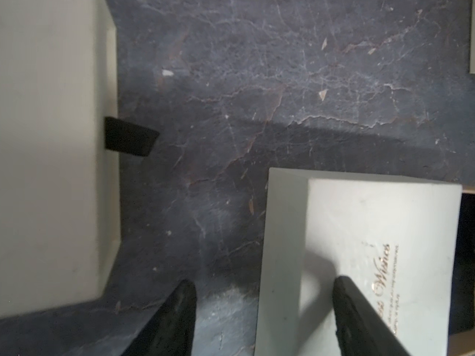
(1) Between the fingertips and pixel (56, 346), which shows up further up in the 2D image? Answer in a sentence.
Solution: In the 2D image, the fingertips appear further up.
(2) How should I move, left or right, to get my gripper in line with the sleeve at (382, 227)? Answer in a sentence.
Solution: To reach the sleeve at (382, 227), the hand has to go right.
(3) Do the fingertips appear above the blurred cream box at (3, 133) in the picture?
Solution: No.
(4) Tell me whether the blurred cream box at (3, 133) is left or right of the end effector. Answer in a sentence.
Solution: Aligning the TCP with the blurred cream box at (3, 133) requires a shift to the left.
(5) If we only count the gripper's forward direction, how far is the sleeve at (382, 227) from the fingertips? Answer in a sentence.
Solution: Projected onto the approach axis, the distance from the fingertips to the sleeve at (382, 227) comes to 0.7 inches.
